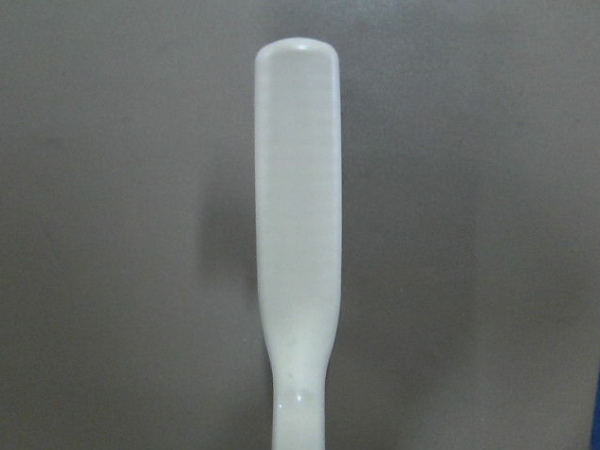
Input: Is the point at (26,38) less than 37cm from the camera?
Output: Yes.
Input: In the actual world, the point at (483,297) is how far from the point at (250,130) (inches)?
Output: 6.5
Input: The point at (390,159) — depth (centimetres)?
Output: 25.0
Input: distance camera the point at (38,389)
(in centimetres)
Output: 27.6
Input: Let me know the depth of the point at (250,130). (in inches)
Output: 10.1
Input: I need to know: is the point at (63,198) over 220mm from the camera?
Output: Yes.
